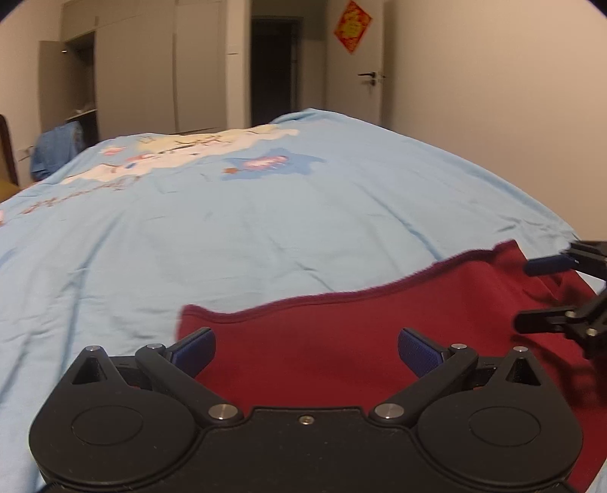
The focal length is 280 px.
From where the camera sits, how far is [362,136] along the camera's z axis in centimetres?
89.8

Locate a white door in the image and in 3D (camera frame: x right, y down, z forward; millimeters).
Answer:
(353, 76), at (370, -1571, 2013)

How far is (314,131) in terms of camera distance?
1.040 metres

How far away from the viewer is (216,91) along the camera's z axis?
220.3 cm

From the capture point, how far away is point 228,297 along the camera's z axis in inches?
10.64

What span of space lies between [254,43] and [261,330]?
4.266m

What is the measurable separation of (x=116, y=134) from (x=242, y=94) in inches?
51.38

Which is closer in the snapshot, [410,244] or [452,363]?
[452,363]

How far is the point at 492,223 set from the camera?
0.411 meters

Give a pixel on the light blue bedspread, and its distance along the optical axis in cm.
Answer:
(247, 228), 39.0 cm

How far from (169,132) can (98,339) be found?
8.812 ft

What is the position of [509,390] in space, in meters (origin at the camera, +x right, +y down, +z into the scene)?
(0.057, 0.037, 0.060)

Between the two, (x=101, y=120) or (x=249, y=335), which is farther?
(x=101, y=120)

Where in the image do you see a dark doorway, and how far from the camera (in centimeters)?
[275,65], 338.4 centimeters

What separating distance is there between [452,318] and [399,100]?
2.450 m

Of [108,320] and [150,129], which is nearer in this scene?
[108,320]

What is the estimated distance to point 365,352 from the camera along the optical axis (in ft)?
0.658

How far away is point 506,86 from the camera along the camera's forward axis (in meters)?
1.112

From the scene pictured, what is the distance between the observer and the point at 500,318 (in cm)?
21.5

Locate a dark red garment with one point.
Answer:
(360,334)

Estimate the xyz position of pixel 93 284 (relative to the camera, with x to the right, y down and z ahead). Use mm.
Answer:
(-258, 28, 265)
